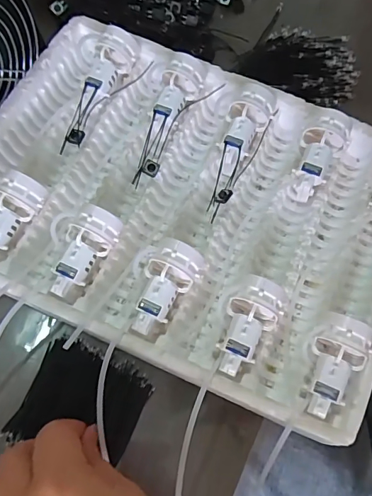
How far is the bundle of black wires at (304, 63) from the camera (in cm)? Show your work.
Endpoints: (240, 57), (353, 95)
True span ≈ 11.9 cm
Apparent span = √((353 − 240)² + (95 − 57)²) = 119 px
Focal length ≈ 410 px
Distance = focal length × true span ÷ apparent span = 410 × 11.9 ÷ 119 = 41.0 cm
